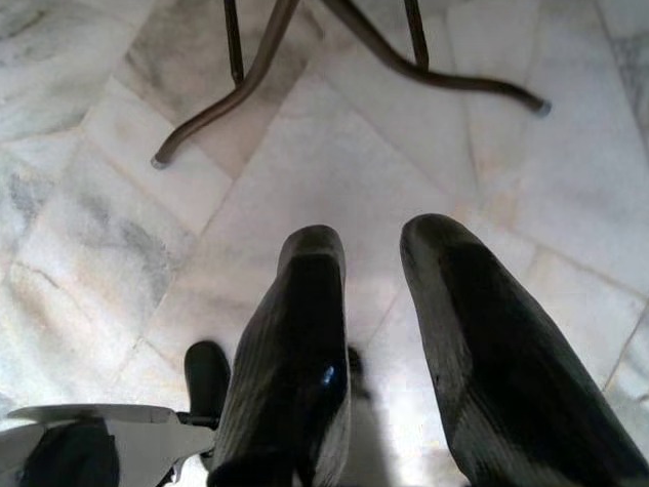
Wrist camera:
### Locate the pale tiled floor with one point. Don't guess: give 'not visible' if it isn't shown.
(119,183)

### Give me the range from the camera to the point at (166,200). Use cm.
I'd estimate 69.1 cm.

